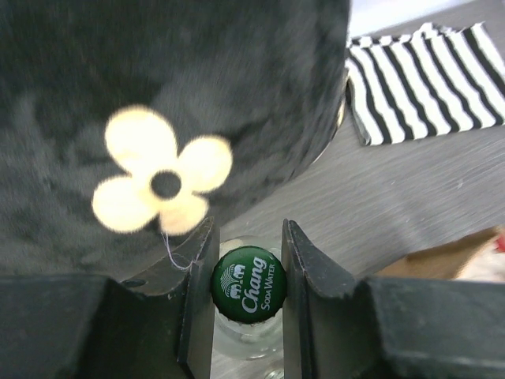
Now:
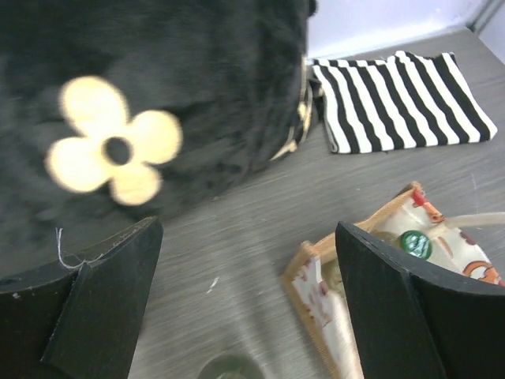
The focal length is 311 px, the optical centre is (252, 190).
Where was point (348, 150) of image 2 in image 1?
[380, 141]
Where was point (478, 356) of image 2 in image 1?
on the gripper
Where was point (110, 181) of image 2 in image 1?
[157, 216]
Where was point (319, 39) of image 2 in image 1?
hidden
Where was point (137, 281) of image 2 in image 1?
on the gripper
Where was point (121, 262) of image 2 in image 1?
on the gripper
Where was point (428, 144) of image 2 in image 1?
[462, 128]
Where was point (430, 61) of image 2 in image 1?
[459, 34]
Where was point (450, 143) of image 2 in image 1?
[484, 126]
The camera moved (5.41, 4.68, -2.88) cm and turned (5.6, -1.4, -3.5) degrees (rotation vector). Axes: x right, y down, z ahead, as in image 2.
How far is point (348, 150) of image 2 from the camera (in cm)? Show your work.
Same point in image 1: (380, 141)
Lens distortion: small
Corrected for the turn = (380, 141) rotated by (-5.6, 1.4, 3.5) degrees = (390, 180)
Disparity in x = 390 - 348 = 42 px
Pixels from centre = 390 - 252 = 138 px
Depth = (focal length × move right - pixels from centre × move ahead) / disparity = (311 × 5.41 - 138 × (-2.88)) / 42 = (1682.51 - (-397.44)) / 42 = 2079.95 / 42 = 49.5 cm
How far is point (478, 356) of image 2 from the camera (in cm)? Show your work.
Same point in image 1: it moves with the camera, so can't triangulate
Depth by eye ≈ 6.1 cm
